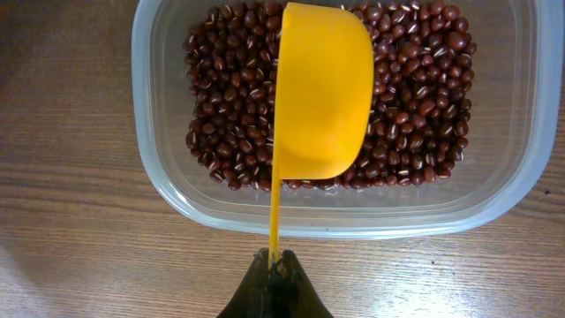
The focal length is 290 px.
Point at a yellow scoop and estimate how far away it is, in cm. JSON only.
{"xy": [324, 73], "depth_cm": 9.2}
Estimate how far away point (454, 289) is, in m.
0.18
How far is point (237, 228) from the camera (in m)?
0.12
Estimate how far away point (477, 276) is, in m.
0.18
